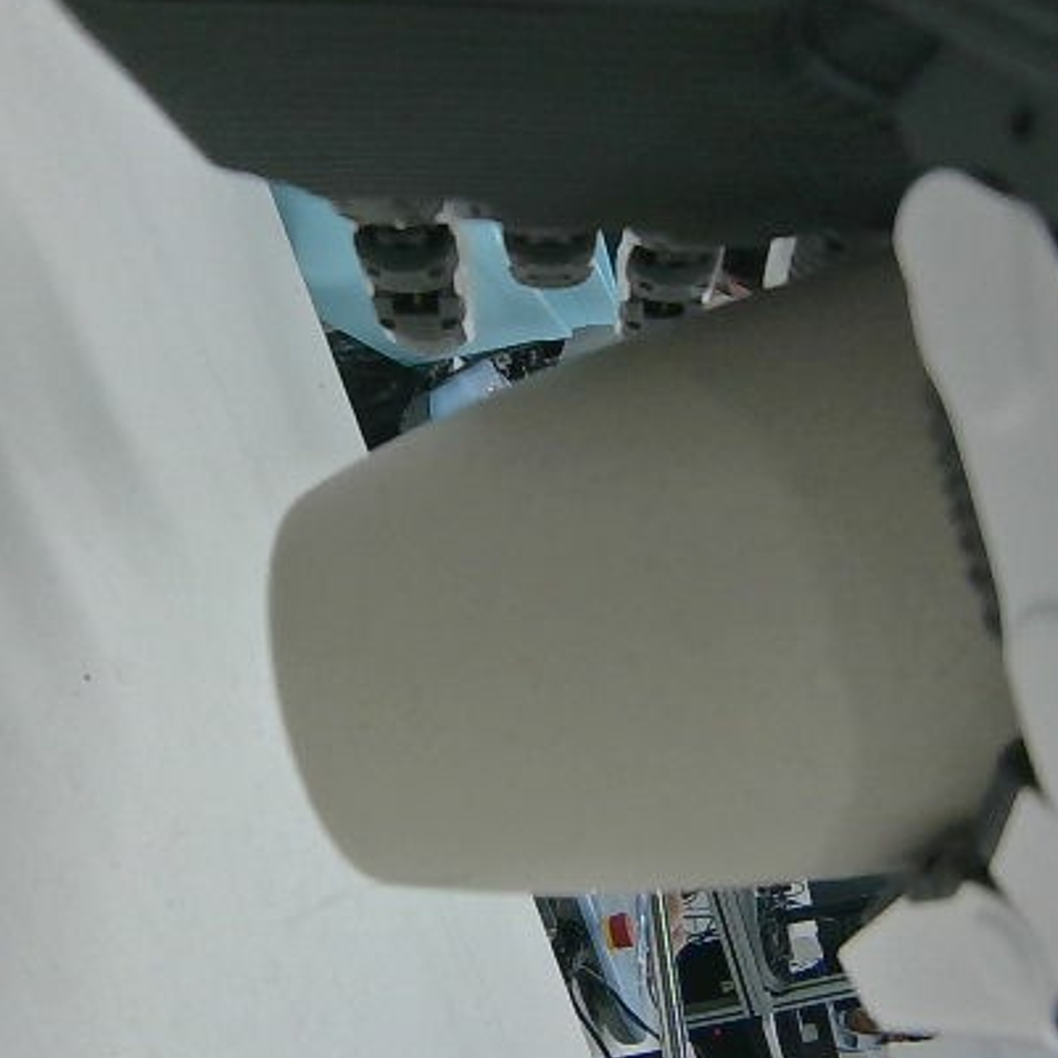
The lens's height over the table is 0.158m.
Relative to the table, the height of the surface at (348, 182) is 0.135m.
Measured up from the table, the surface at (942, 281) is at 0.173m.
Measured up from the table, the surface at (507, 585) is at 0.133m.
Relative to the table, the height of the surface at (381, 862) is 0.109m.
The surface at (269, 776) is 0.000m above the table.
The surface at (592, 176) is 0.153m above the table.
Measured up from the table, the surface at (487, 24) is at 0.150m.
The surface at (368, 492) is 0.118m above the table.
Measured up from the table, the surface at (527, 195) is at 0.147m.
